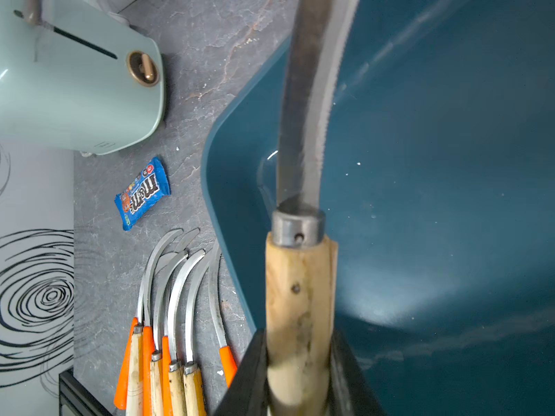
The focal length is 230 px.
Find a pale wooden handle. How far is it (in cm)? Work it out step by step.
Position in the image: (300, 270)
Endpoints: (266, 324), (332, 327)
Apparent size = √((332 - 266)² + (327 - 324)²) = 66 px
Physical size ≈ 2.0 cm
Depth = focal length × physical size / apparent size = 230 × 2.0 / 66 = 7.0 cm
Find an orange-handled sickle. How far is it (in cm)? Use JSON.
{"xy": [148, 337], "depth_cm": 36.5}
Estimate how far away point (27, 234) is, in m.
0.52
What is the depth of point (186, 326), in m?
0.32
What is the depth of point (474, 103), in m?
0.16
